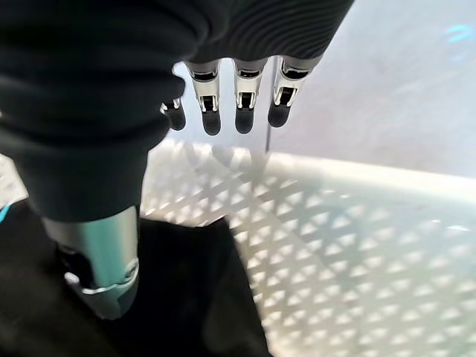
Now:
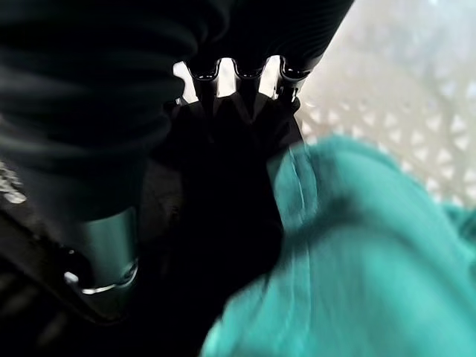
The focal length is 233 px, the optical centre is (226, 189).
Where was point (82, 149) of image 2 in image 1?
on the gripper
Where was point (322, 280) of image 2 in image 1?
out of view
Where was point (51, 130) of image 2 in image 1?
on the gripper
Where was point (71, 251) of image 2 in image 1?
on the gripper
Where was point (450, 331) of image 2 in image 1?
out of view
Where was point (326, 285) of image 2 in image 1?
out of view
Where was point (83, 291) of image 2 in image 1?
on the gripper
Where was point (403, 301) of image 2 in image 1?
out of view
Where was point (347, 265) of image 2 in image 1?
out of view
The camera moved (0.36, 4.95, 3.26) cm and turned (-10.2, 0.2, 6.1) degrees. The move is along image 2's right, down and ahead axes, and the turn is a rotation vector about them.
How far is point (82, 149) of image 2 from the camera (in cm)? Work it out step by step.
Same point in image 1: it moves with the camera, so can't triangulate
Estimated depth ≈ 4.2 cm
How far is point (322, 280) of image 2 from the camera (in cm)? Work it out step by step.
Same point in image 1: out of view, so can't triangulate
Estimated depth ≈ 8.9 cm
